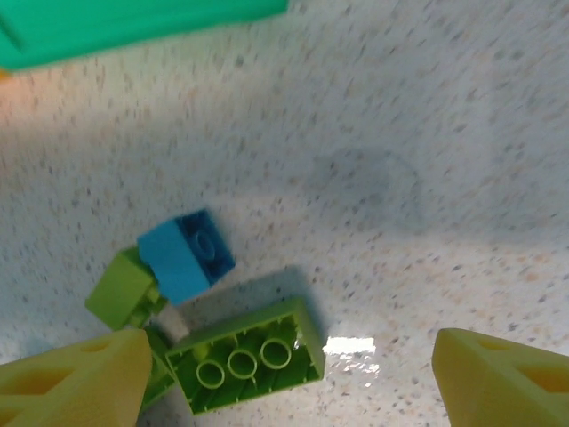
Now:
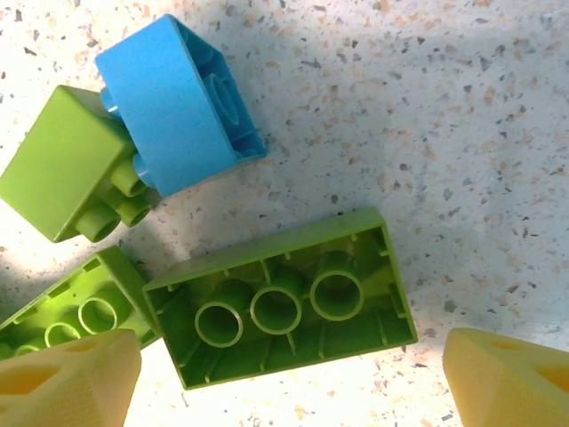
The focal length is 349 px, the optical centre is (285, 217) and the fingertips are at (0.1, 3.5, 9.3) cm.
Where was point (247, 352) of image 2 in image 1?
[228, 391]
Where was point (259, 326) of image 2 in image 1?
[233, 373]
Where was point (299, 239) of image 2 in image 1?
[251, 321]
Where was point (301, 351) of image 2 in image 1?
[260, 388]
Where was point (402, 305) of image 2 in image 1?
[310, 358]
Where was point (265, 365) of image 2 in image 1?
[239, 397]
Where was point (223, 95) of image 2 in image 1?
[204, 241]
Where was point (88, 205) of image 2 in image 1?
[135, 309]
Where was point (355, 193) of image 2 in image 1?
[290, 286]
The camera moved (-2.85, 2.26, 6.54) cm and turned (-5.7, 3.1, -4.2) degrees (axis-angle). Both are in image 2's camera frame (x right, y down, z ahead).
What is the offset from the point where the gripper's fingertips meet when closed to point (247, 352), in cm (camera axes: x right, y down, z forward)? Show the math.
In image 1: (228, 391)
Lens distortion: small
With the camera's turn undone = (228, 391) rotated by (5.7, -3.1, 4.2) degrees = (200, 346)
Parallax in x = 200 - 247 = -47 px
Pixels from centre = 200 - 285 = -85 px
Depth = (focal length * move right - pixels from centre * move ahead) / parallax = (349 * (-2.85) - (-85) * 6.54) / (-47) = (-994.65 - (-555.9)) / (-47) = -438.75 / (-47) = 9.3 cm
Right of the camera = (x - centre x) * depth / focal length = (247 - 285) * 9.3 / 349 = -1.0 cm
Down from the camera = (y - centre y) * depth / focal length = (352 - 217) * 9.3 / 349 = 3.6 cm
From the fingertips = (right, down, depth) - fingertips = (-1.0, 3.6, 9.3) - (0.1, 3.5, 9.3) = (-1.1, 0.1, 0.0) cm
Would closing now pinch that exact spot? yes
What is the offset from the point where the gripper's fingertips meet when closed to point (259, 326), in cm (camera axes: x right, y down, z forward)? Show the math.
In image 1: (233, 373)
Lens distortion: small
With the camera's turn undone = (233, 373) rotated by (5.7, -3.1, 4.2) degrees = (206, 330)
Parallax in x = 206 - 259 = -53 px
Pixels from centre = 206 - 285 = -79 px
Depth = (focal length * move right - pixels from centre * move ahead) / parallax = (349 * (-2.85) - (-79) * 6.54) / (-53) = (-994.65 - (-516.66)) / (-53) = -477.99 / (-53) = 9.0 cm
Right of the camera = (x - centre x) * depth / focal length = (259 - 285) * 9.0 / 349 = -0.7 cm
Down from the camera = (y - centre y) * depth / focal length = (326 - 217) * 9.0 / 349 = 2.8 cm
From the fingertips = (right, down, depth) - fingertips = (-0.7, 2.8, 9.0) - (0.1, 3.5, 9.3) = (-0.8, -0.7, -0.3) cm
Would closing now pinch that exact spot? yes
